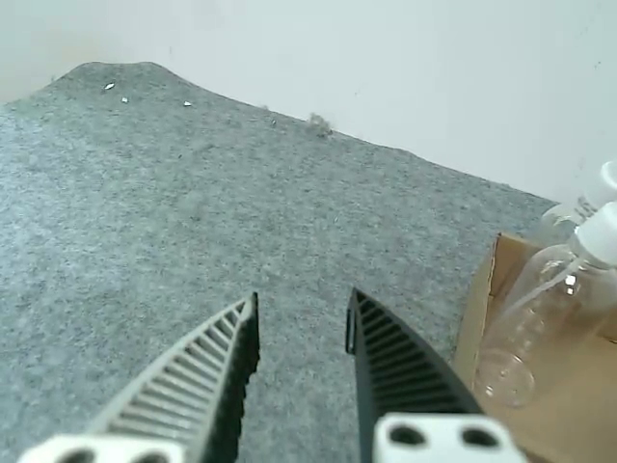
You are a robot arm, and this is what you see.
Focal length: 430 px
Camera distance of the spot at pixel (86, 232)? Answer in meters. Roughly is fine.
About 0.31 m.

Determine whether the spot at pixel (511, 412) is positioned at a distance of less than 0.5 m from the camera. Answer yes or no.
yes

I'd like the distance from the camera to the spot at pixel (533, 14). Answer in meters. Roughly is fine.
0.37 m or so.

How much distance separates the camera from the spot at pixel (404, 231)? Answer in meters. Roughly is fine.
It's roughly 0.34 m from the lens.

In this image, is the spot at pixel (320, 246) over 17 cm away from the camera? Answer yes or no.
yes

